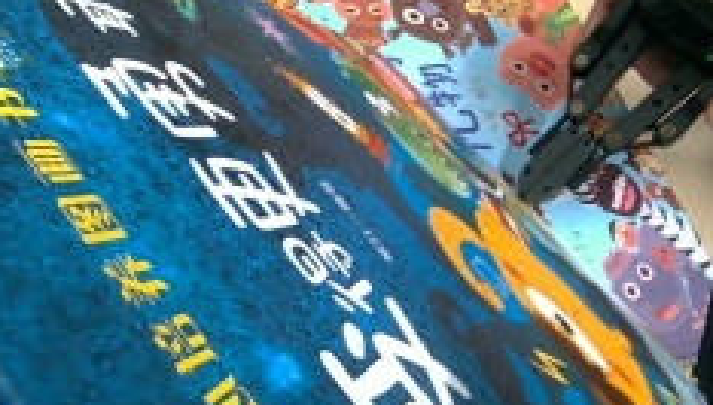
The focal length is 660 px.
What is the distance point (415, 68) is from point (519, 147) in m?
0.07

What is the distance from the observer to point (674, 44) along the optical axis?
0.964 feet

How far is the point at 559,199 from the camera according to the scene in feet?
1.11

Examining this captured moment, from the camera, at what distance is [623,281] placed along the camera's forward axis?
32.4 cm

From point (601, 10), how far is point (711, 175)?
0.611 feet

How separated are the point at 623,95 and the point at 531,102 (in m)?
0.11

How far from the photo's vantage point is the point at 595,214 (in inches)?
13.41

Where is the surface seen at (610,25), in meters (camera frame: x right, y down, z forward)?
(0.113, -0.079, 0.301)

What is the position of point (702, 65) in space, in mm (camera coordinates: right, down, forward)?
(147, -59, 290)

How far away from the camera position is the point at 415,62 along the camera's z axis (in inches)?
14.06

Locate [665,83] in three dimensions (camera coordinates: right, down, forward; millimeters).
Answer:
(135, -52, 297)

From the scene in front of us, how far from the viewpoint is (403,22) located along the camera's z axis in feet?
1.22

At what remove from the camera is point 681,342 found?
31.5 centimetres

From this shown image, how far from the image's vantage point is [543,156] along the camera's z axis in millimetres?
309

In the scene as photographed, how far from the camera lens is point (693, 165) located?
43.6cm
